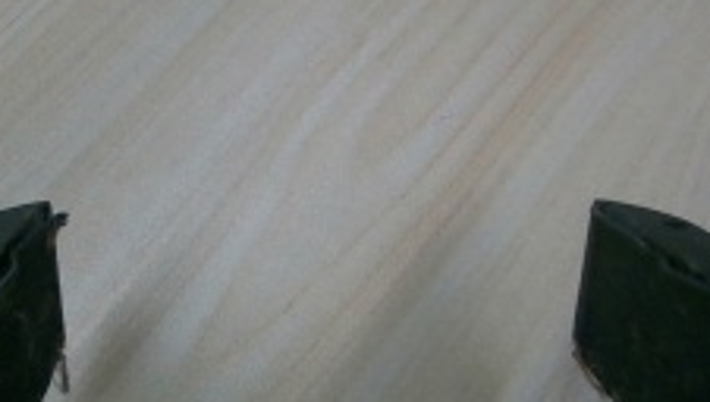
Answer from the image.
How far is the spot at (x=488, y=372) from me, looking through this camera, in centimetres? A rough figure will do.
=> 12 centimetres
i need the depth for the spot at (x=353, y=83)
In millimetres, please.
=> 139 millimetres
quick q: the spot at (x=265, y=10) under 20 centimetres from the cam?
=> yes
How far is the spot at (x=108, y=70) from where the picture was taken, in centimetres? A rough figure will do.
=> 13 centimetres
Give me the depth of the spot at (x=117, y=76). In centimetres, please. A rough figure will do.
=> 13 centimetres
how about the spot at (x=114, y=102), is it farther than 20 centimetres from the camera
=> no
